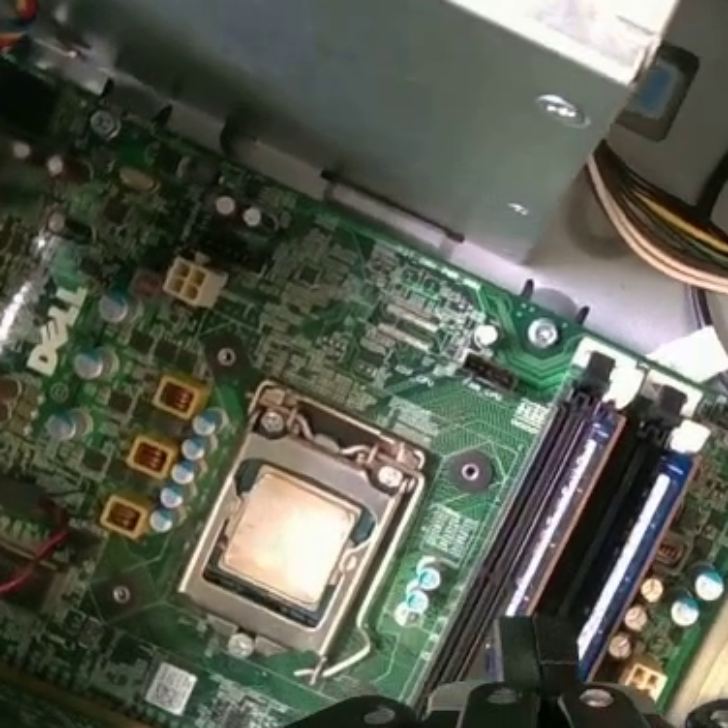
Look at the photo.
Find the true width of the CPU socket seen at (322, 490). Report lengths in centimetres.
around 5.2 cm
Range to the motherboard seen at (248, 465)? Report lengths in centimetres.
around 21.2 cm
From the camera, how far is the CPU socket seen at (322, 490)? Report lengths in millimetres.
around 212 mm
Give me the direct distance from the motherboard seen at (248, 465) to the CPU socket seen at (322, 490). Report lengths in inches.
around 0.8 in
